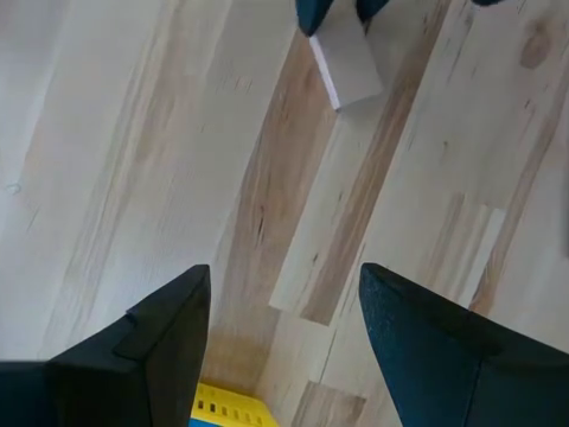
1. Is point <292, 158> more than 20 centimetres from where the picture was taken? Format: JSON
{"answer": true}
2. Is point <228, 345> more than 50 centimetres from where the picture was taken? Format: JSON
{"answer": false}
3. Is point <424, 390> more than 4 centimetres from where the picture was taken? Format: JSON
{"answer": true}
4. Is point <440, 69> more than 40 centimetres from where the picture was taken? Format: JSON
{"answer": false}
5. Is point <325, 388> more than 12 centimetres from where the picture was taken? Format: JSON
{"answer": true}
6. Is point <190, 354> more than 10 centimetres from where the picture was taken? Format: JSON
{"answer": false}
7. Distance of point <292, 158> relative to point <424, 390> in cm? Format: JSON
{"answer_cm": 19.2}
8. How far away does point <16, 107> sit from the point where this was shot in cm? Format: JSON
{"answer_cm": 22.9}
